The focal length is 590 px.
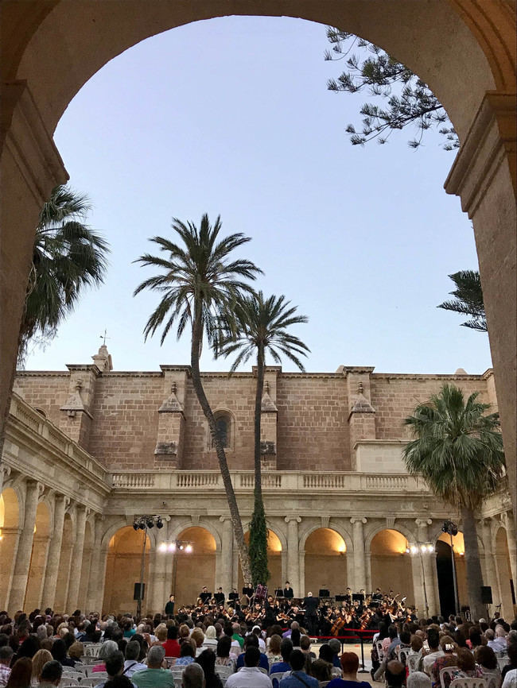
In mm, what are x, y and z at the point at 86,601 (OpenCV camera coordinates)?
(-6758, 10130, 23312)

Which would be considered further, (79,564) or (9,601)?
(79,564)

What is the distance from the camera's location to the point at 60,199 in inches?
546

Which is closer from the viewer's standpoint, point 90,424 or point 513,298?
point 513,298

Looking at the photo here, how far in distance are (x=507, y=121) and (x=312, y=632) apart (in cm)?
1761

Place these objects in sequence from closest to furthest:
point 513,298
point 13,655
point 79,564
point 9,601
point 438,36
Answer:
point 513,298
point 438,36
point 13,655
point 9,601
point 79,564

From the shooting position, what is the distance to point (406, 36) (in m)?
5.38

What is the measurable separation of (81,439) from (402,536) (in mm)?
15816

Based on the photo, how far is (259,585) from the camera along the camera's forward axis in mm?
18922

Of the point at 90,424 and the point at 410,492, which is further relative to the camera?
the point at 90,424

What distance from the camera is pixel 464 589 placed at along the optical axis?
26.8m

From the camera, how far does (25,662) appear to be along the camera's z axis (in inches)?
170

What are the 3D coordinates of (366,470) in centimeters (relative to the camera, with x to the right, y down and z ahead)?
(502, 591, 2769)

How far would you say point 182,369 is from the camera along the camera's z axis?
3058 cm

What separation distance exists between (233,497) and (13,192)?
1795 cm

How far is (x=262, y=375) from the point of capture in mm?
23797

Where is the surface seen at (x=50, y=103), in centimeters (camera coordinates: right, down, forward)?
(-182, -211, 521)

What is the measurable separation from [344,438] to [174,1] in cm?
2682

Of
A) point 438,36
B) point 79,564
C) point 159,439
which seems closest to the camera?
point 438,36

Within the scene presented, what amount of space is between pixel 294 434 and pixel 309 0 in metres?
26.3

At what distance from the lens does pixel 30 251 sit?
194 inches

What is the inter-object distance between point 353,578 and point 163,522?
7.98 meters

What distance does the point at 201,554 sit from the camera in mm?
27484
